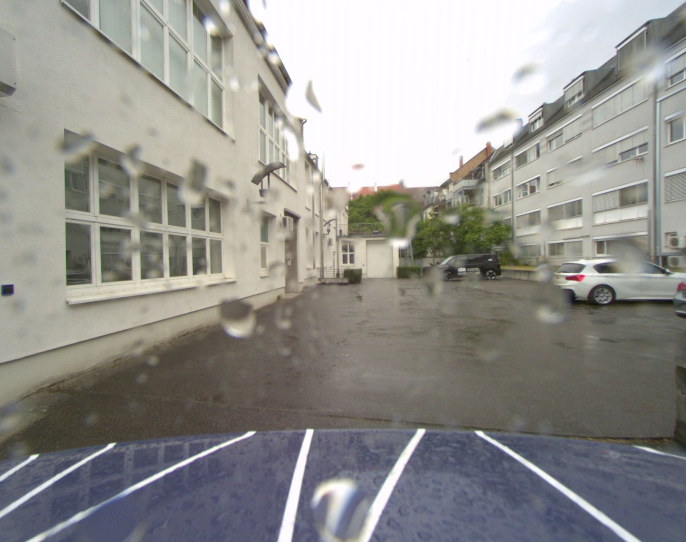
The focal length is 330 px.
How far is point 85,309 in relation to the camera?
4.16m

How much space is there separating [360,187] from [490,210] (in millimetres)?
46577

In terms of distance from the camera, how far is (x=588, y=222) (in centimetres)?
2577

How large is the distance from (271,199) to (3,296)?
8.70m

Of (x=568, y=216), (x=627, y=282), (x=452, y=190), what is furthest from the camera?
(x=452, y=190)

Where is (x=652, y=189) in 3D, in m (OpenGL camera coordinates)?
(17.47, 4.68, -20.66)

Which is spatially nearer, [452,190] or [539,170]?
[539,170]

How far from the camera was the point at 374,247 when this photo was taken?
105 ft

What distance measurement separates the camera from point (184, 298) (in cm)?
616

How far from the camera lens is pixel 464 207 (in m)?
36.9

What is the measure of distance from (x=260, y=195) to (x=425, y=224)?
36340 millimetres

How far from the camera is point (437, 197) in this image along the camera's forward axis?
56358 millimetres

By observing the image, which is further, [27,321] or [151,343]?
[151,343]

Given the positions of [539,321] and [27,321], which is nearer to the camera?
[27,321]

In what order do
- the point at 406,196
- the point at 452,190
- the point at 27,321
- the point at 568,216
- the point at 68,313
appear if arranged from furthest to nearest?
the point at 406,196 > the point at 452,190 > the point at 568,216 > the point at 68,313 > the point at 27,321

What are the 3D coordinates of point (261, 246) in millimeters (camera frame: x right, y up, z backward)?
(-2858, 857, -11151)

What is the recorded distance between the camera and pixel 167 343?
5.68 metres

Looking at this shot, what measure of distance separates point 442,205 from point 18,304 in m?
60.4

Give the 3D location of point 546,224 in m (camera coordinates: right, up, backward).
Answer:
(17.56, 4.06, -30.77)

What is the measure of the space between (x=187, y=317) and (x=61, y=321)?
2.66 m

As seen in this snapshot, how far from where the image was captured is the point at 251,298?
9449 millimetres

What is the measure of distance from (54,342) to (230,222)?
514 centimetres

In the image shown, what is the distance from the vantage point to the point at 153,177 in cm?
543
